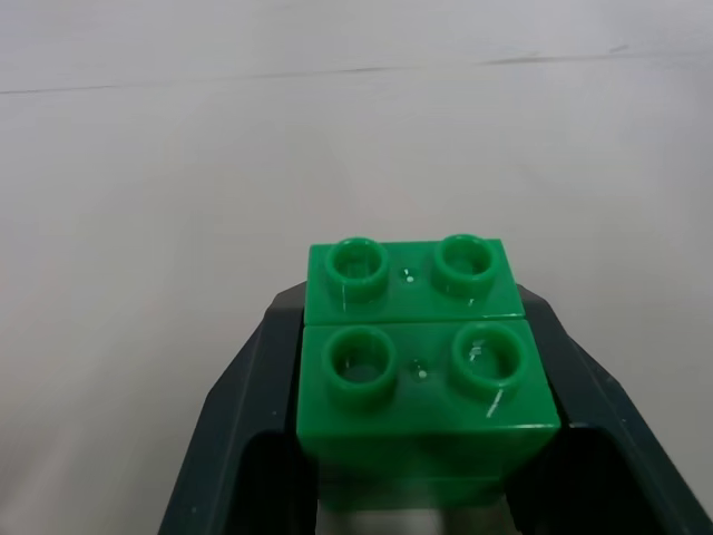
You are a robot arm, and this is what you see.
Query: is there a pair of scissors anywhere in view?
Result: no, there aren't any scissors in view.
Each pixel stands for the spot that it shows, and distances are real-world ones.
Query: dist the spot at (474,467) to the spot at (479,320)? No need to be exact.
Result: roughly 22 millimetres
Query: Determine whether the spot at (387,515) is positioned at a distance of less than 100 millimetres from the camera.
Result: yep
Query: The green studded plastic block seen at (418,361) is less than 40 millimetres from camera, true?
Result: nope
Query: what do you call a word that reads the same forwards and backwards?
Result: a palindrome
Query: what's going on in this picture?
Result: a black gripper is holding green studded plastic toy bricks over a pale, plain surface.
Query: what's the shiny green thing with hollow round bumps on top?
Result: it's toy building bricks, pressed side by side.
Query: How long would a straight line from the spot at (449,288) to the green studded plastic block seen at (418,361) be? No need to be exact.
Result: roughly 13 millimetres
